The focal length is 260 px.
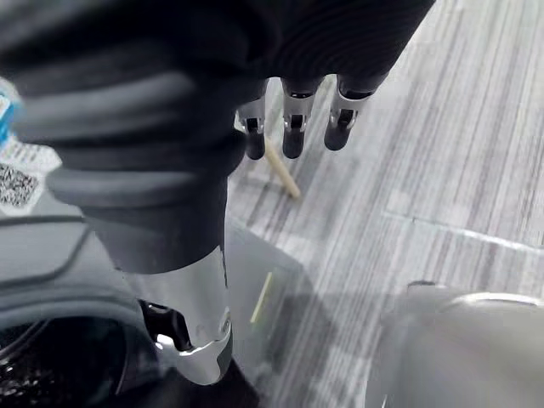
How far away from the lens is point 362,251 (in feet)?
1.83

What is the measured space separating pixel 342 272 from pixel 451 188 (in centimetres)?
28.9

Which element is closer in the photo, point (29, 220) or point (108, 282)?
point (29, 220)

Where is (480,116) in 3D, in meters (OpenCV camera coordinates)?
(0.482, -0.218, 0.571)

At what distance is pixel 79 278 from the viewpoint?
19.3cm

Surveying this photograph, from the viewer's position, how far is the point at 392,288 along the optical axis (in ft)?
1.67

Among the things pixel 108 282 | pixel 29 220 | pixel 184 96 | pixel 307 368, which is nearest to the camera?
pixel 184 96

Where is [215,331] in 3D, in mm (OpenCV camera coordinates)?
(-16, 37, 80)

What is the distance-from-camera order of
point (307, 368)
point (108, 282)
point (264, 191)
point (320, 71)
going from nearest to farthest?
point (320, 71)
point (108, 282)
point (307, 368)
point (264, 191)

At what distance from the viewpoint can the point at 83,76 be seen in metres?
0.04

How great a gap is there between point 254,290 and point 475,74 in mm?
724

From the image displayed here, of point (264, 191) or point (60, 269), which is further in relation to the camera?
point (264, 191)

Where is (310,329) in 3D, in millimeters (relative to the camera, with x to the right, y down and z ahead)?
(95, 245, 541)

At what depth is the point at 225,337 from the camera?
0.09 metres

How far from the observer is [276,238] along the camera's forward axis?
0.65 meters

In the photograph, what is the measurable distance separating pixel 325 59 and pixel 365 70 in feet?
0.07

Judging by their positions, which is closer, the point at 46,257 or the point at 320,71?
the point at 320,71

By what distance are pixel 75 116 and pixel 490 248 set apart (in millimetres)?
629

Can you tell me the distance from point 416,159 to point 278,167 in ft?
1.06

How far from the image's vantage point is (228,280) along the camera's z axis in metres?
0.37

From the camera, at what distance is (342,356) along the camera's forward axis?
1.642 feet

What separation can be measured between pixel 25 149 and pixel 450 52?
88.6 centimetres

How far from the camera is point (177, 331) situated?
7.4cm
